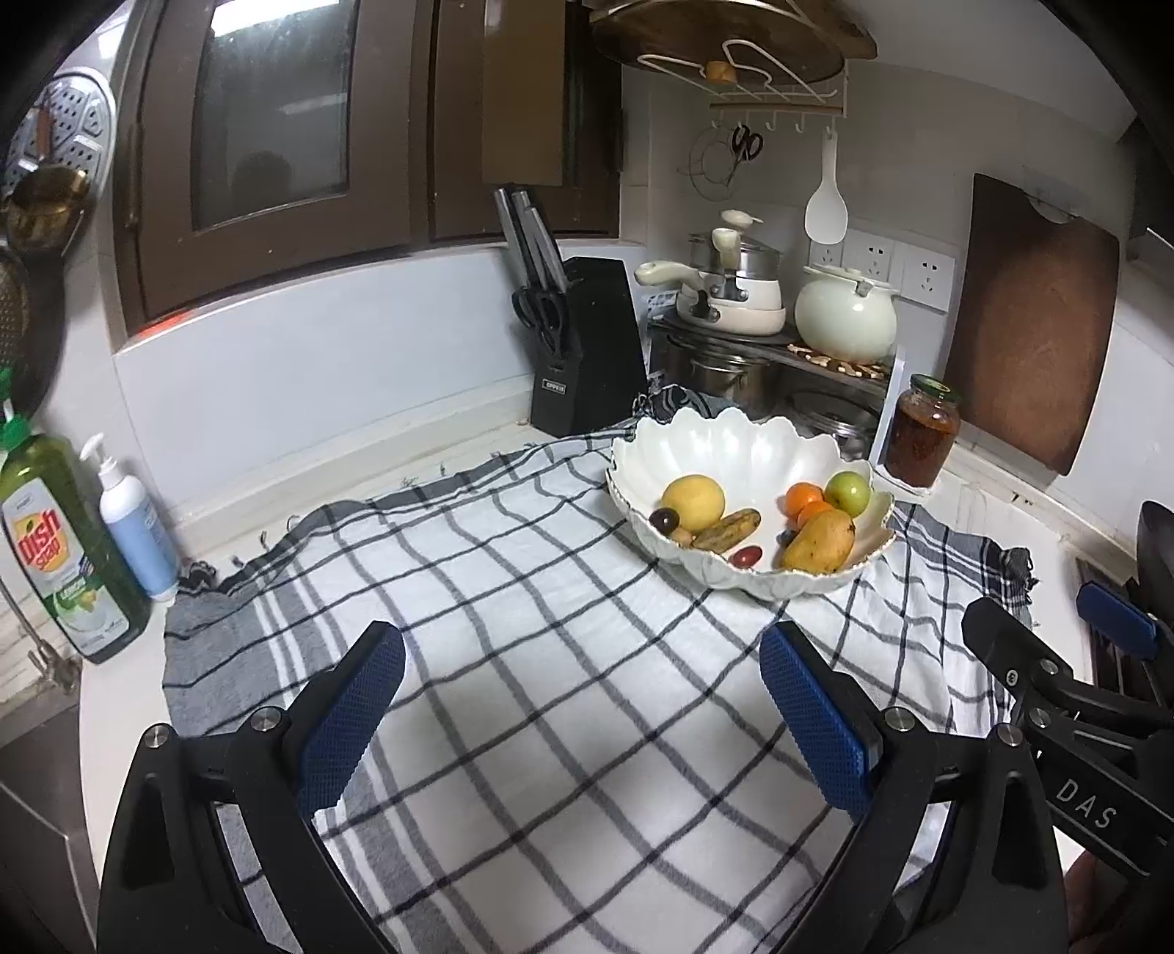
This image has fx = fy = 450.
Report the depth value at the yellow round fruit at (698, 501). Give it in centimetres. Answer in JSON. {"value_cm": 39.1}
Width of the yellow round fruit at (698, 501) please. Give it in centimetres. Answer in JSON. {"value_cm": 5.3}
Distance between the yellow round fruit at (698, 501) and the fruit bowl at (756, 461) please
Give it in centimetres. Answer in JSON. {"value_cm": 15.9}
Find the distance between the checked cloth and the camera. Give it in centimetres. Answer in JSON. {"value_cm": 24.0}
